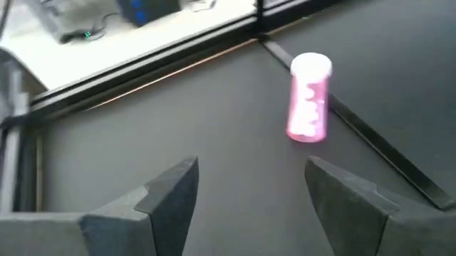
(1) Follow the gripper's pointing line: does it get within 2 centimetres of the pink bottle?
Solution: no
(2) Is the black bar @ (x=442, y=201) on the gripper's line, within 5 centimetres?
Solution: no
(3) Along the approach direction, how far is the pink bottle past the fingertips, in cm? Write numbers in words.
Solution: five centimetres
